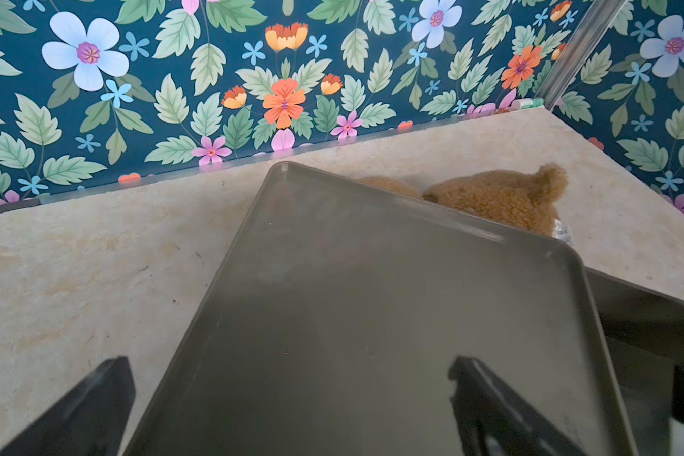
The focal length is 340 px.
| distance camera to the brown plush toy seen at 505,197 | 35.4 cm |
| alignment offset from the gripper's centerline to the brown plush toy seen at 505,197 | 21.7 cm to the right; 8.5 cm down |
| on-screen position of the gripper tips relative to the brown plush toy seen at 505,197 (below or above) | below |
